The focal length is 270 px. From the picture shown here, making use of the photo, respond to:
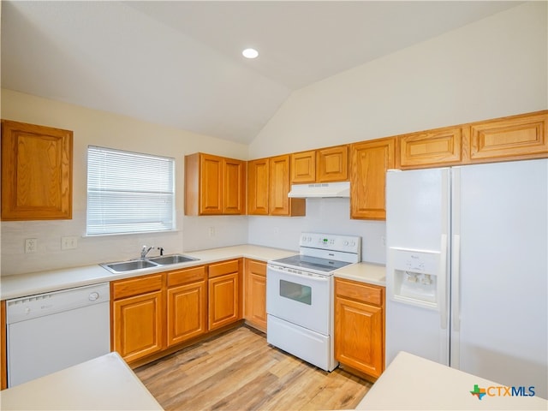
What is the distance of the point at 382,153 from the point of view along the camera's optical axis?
8.05 ft

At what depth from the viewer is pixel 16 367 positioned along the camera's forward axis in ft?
6.07

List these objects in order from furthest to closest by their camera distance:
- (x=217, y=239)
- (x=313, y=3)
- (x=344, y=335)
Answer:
(x=217, y=239) > (x=344, y=335) > (x=313, y=3)

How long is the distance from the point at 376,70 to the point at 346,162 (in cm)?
102

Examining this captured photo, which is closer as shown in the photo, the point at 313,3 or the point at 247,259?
the point at 313,3

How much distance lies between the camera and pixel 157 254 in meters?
3.20

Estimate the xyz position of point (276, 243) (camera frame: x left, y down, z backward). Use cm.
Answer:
(-3, 54, -382)

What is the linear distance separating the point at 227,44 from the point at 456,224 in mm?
2414

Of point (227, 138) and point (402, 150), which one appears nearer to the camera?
point (402, 150)

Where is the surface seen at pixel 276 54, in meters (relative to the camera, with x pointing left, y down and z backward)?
(-0.03, -1.50, -2.67)

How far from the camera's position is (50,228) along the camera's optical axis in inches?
96.7

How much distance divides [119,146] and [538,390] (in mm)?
3840

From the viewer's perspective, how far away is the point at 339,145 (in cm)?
280

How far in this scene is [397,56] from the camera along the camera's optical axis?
2.65m

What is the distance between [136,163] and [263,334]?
8.15 ft

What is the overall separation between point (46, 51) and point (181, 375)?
9.61ft

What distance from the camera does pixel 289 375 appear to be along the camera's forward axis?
8.00 feet

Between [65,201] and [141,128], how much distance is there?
1229mm

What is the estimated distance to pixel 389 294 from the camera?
6.81 feet

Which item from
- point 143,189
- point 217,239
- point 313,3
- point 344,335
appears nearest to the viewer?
point 313,3

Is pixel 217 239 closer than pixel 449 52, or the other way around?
pixel 449 52

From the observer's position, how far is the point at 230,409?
2029mm

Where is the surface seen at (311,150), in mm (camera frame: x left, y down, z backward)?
(-430, -638, -3111)
